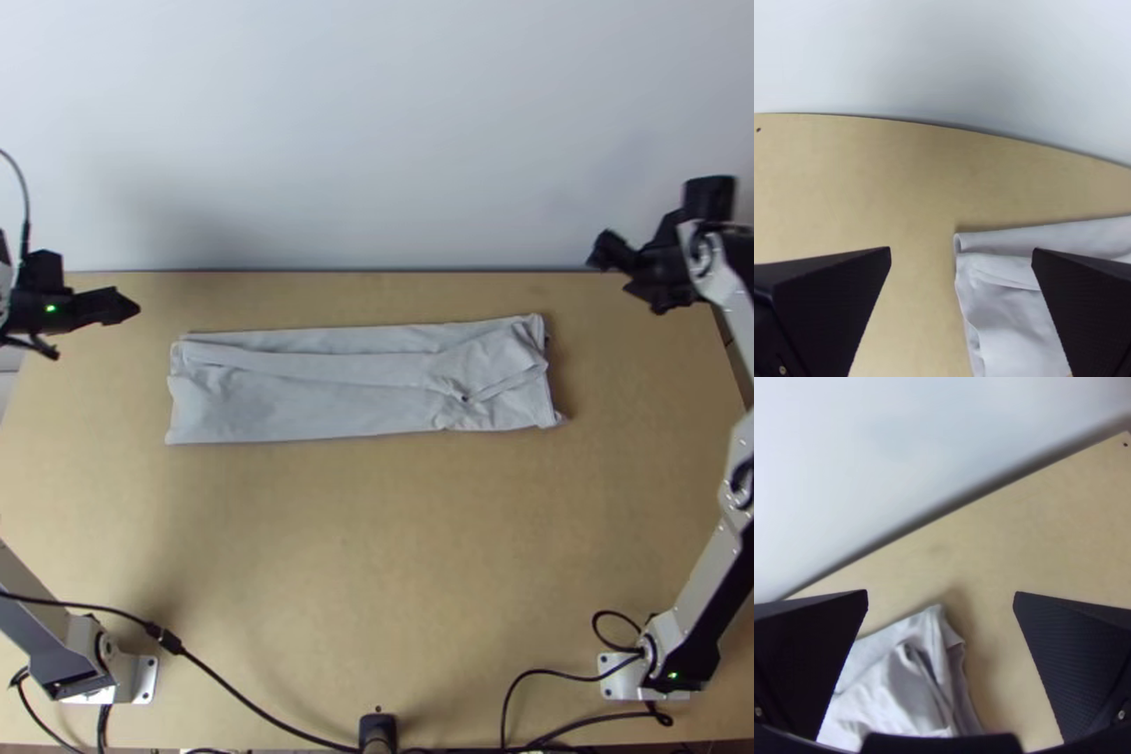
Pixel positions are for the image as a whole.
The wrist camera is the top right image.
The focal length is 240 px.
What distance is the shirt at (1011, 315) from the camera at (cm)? Approximately 23.5 centimetres
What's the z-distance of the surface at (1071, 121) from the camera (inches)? Approximately 13.8 inches
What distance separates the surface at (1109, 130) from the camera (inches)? Approximately 14.9 inches
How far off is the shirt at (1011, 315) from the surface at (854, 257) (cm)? Approximately 22.5 centimetres
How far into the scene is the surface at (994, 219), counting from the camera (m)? Approximately 0.281 metres
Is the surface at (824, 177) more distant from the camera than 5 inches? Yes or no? Yes
